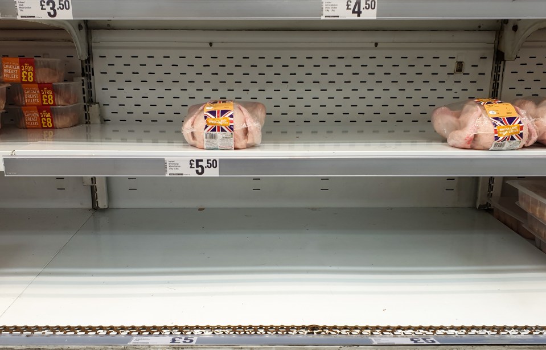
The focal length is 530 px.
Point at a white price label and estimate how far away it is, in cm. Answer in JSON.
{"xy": [404, 341], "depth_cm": 108.2}
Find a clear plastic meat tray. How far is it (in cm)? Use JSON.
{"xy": [47, 116], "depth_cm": 143.9}
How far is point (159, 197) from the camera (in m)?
1.676
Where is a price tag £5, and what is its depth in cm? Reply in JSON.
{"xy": [192, 167], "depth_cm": 113.8}
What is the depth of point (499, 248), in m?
1.432
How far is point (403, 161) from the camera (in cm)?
113.1
